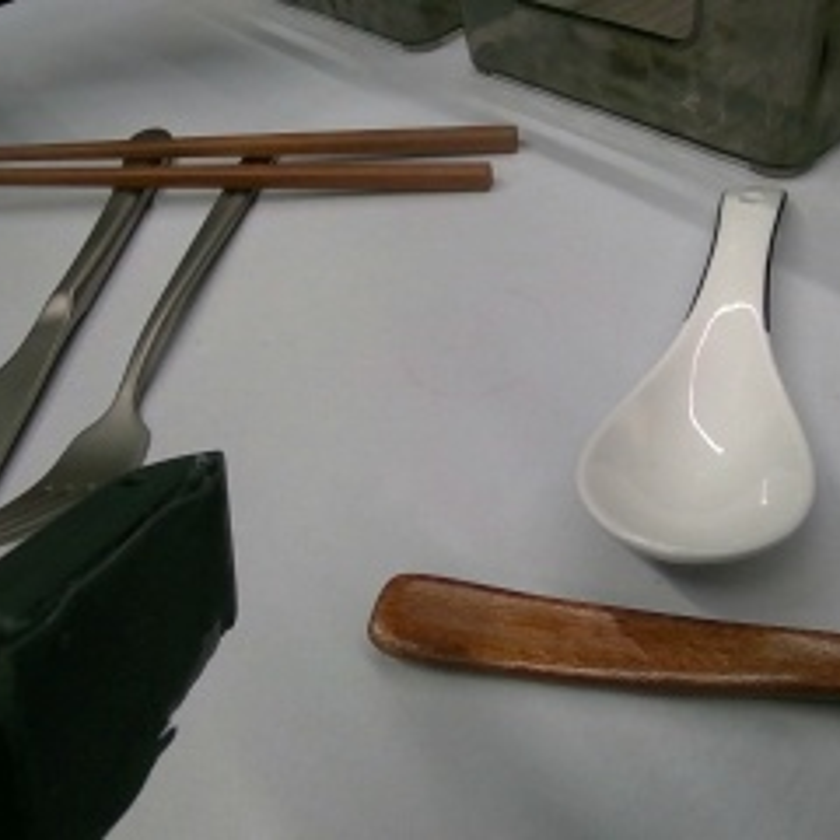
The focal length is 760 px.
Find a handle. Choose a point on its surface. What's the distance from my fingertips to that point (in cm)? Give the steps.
Where the fingertips would meet: pixel (577, 464), depth ≈ 11.2 cm
Handle: pixel (449, 621), depth ≈ 13.8 cm
Forward = object depth − fingertip depth = 13.8 − 11.2 = 2.6 cm
Right of the fingertips ≈ -2.1 cm
Down from the fingertips ≈ 3.0 cm
Distance = √(forward² + right² + down²) = √(2.6² + (-2.1)² + 3.0²) = 4.5 cm
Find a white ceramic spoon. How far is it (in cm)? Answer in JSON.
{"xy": [694, 481], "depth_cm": 14.2}
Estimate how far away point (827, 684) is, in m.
0.12
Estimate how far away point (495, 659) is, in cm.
13.3
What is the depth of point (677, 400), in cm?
15.7
